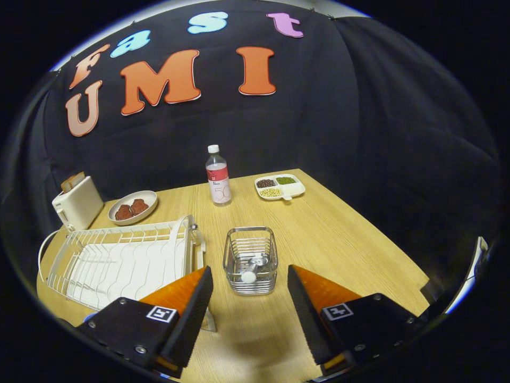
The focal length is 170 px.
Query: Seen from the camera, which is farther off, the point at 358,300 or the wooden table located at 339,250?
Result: the wooden table located at 339,250
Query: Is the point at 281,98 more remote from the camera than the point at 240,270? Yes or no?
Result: yes
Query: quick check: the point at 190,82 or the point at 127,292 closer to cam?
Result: the point at 127,292
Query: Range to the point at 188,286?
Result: 10.1 cm
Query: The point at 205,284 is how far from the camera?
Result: 11.1 cm
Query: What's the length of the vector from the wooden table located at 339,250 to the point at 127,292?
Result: 42.7 cm
